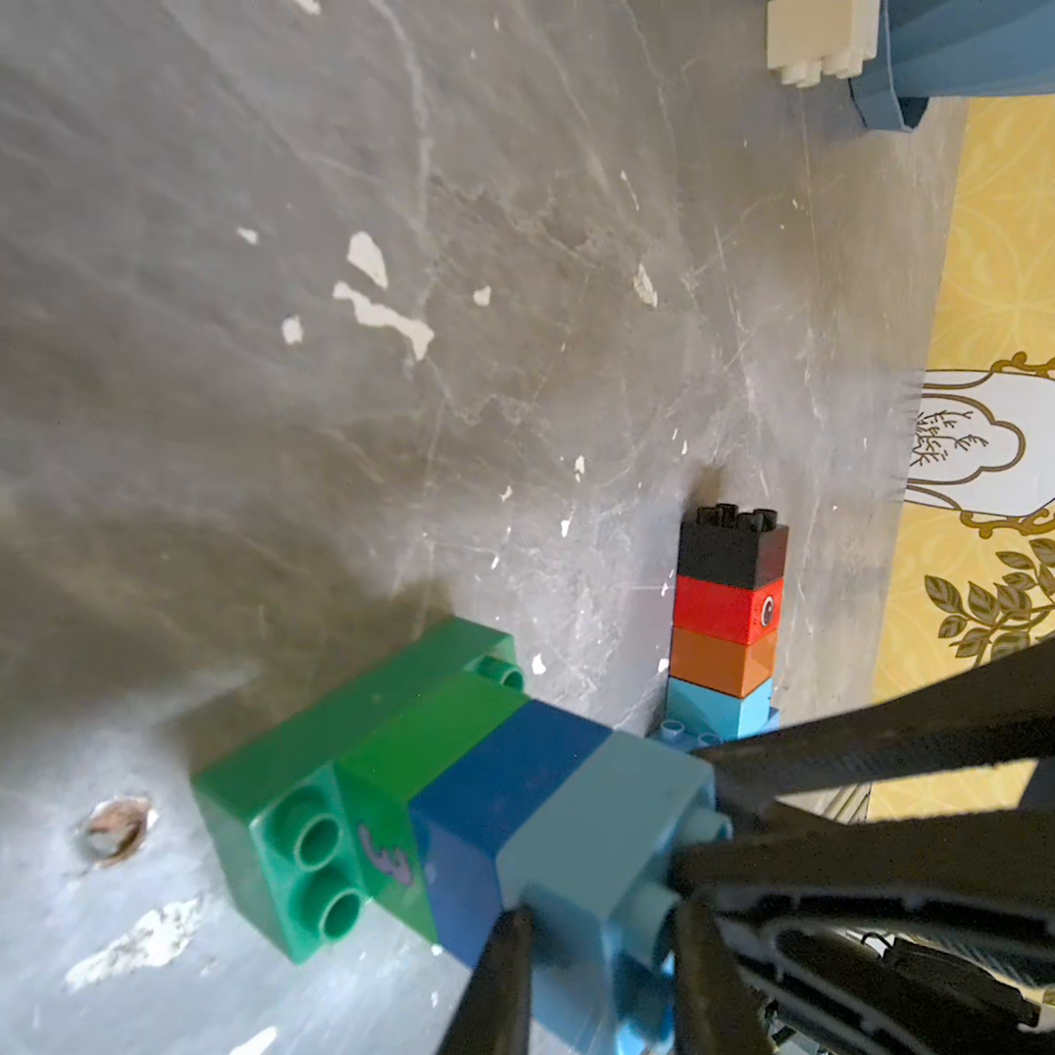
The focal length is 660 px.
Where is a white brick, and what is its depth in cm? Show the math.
Position in the image: (825, 40)
Endpoints: (766, 44), (877, 44)
Size in pixels = 877 - 766 = 111 px
Actual size: about 4.0 cm
Distance = focal length * actual size / size in pixels = 660 * 4.0 / 111 = 23.8 cm
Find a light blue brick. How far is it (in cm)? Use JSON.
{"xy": [595, 816], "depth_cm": 10.0}
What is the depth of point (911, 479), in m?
0.671
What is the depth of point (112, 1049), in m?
0.110
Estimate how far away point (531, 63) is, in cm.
15.1
